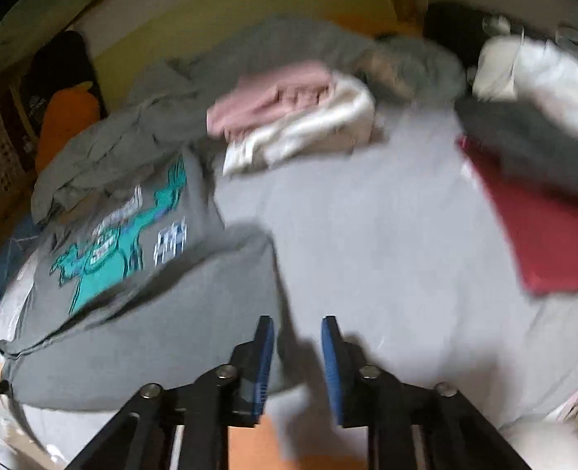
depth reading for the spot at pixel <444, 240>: 166mm
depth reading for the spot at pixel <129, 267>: 252mm
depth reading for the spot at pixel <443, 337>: 124mm
